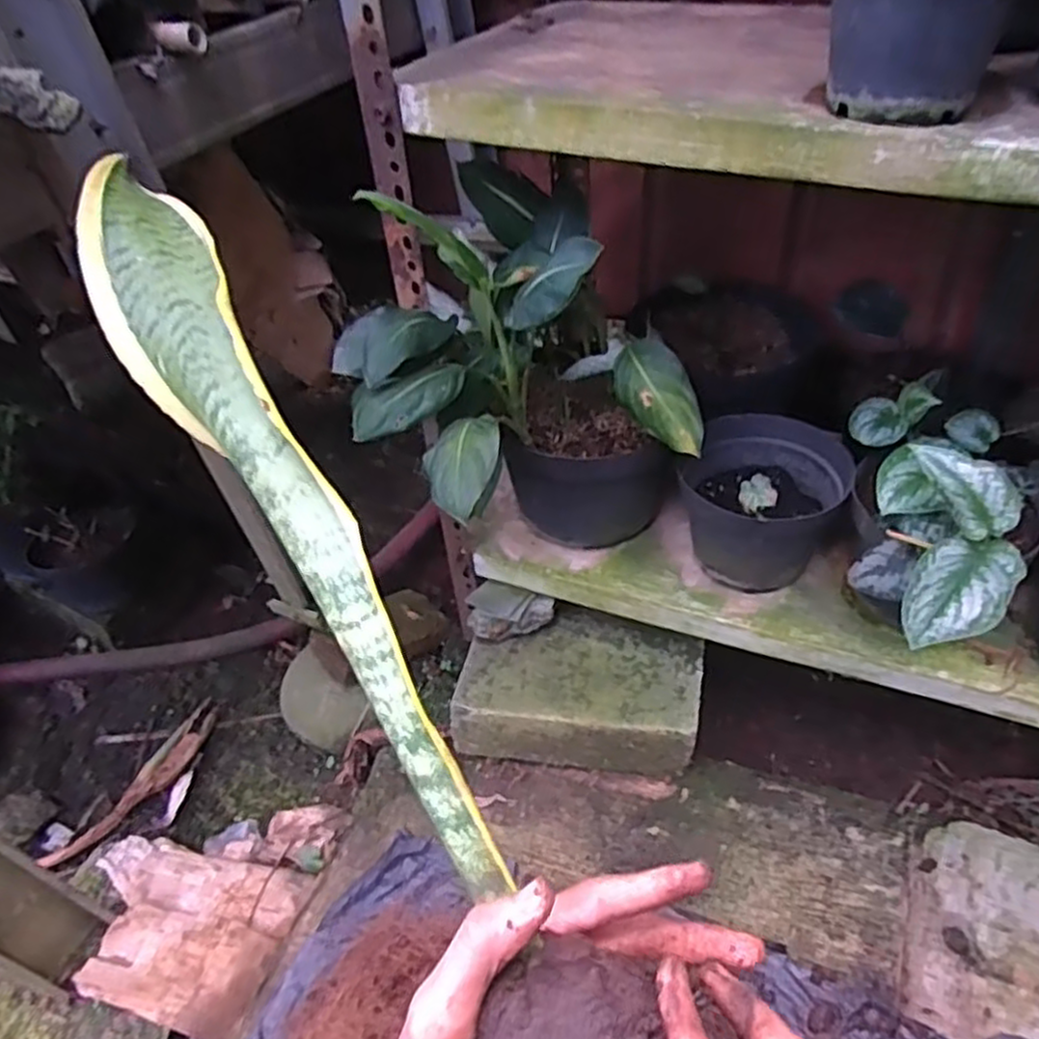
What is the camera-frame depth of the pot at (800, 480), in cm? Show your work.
Edge pixels: (767, 414), (767, 593)
True size across the view ≈ 18.4 cm
Size in the image = 593 − 414 = 179 px
Focal length ≈ 760 px
Depth = focal length × true size / size in the image = 760 × 18.4 / 179 = 78.1 cm
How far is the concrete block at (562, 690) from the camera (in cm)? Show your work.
Edge pixels: (458, 678), (700, 705)
True size across the view ≈ 27.5 cm
Size in the image = √((700 − 458)² + (705 − 678)²) = 244 px
Depth = focal length × true size / size in the image = 760 × 27.5 / 244 = 85.7 cm
